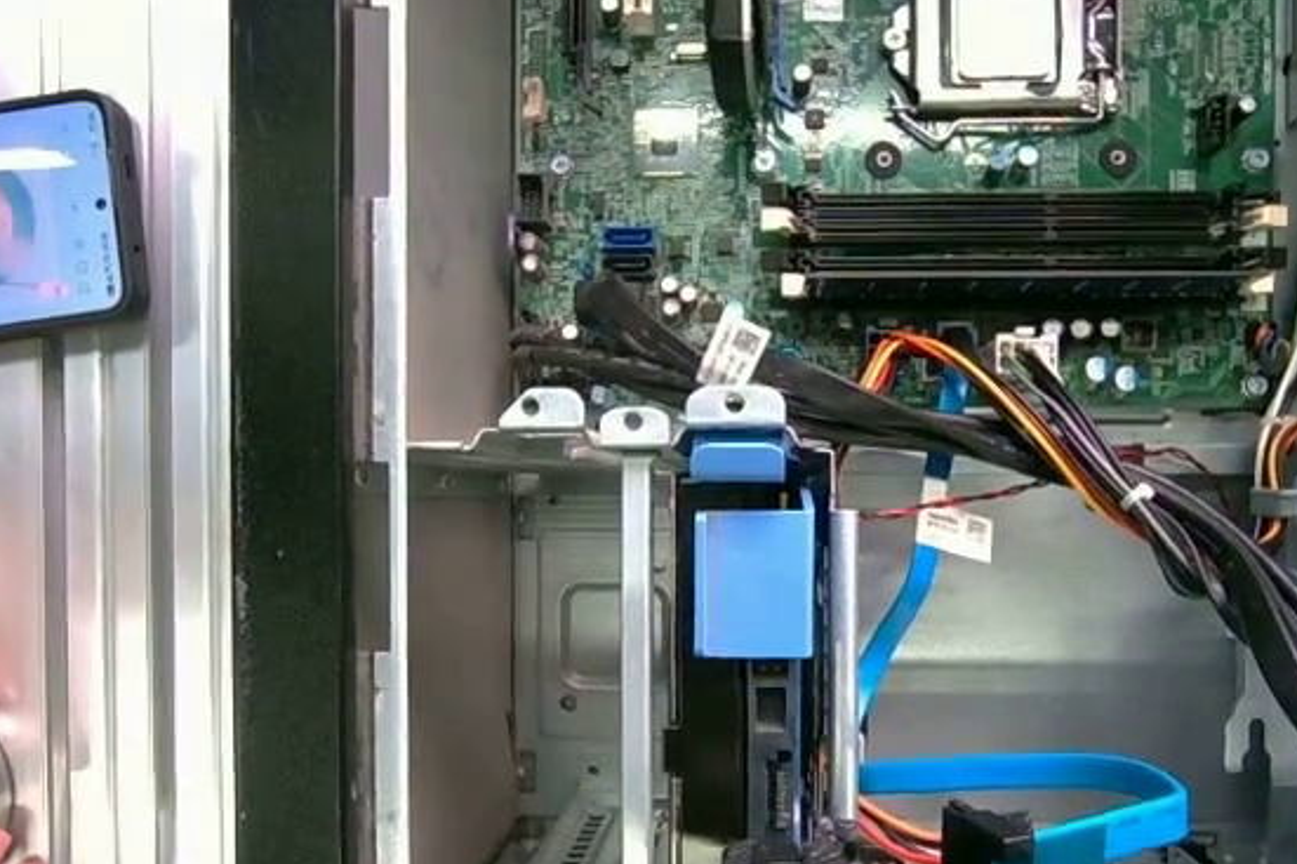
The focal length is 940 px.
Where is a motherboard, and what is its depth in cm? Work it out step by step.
Pixel: (839, 142)
Edges: (519, 176), (1274, 176)
Apparent size = 1274 - 519 = 755 px
Physical size ≈ 24.1 cm
Distance = focal length · physical size / apparent size = 940 · 24.1 / 755 = 30.0 cm
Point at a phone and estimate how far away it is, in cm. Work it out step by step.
Pixel: (60, 250)
Edges: (42, 97), (62, 324)
Apparent size = √((62 - 42)² + (324 - 97)²) = 228 px
Physical size ≈ 7.8 cm
Distance = focal length · physical size / apparent size = 940 · 7.8 / 228 = 32.2 cm
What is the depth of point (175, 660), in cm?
33.2
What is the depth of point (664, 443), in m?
0.162
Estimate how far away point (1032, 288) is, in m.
0.279
